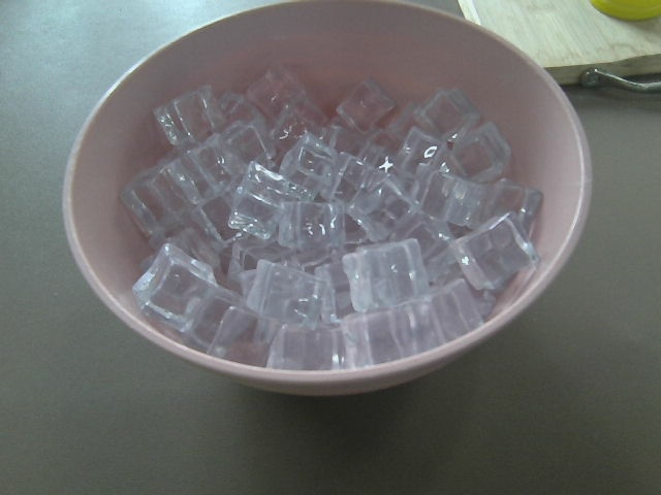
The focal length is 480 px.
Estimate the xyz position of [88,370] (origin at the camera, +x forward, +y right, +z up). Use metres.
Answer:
(0.246, -0.124, -0.062)

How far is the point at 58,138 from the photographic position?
1.123 feet

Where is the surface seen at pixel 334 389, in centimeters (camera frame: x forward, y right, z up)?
(14.9, 0.1, -4.3)

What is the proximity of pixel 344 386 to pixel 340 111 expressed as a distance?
0.167 m

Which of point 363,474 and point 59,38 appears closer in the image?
point 363,474

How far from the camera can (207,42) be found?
23.3 cm

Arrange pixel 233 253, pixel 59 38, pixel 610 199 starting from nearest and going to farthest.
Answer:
pixel 233 253 → pixel 610 199 → pixel 59 38

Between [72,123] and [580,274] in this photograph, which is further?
[72,123]

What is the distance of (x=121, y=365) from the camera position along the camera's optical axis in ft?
0.807

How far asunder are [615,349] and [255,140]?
20.7cm

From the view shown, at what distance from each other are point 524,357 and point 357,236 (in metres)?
0.104

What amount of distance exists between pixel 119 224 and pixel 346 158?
10.9 centimetres

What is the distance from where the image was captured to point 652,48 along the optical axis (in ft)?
1.101

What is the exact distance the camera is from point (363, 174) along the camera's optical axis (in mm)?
233

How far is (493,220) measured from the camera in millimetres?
197

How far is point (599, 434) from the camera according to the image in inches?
8.52

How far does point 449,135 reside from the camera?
0.239 m

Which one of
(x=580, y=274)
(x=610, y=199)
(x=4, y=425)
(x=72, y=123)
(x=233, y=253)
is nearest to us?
(x=233, y=253)

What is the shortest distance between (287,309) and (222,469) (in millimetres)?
93

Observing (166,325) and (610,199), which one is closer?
(166,325)

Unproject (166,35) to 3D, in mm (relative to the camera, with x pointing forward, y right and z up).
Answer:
(406, -139, 182)

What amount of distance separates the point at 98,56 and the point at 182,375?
29.5 centimetres

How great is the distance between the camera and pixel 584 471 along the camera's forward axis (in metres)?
0.208
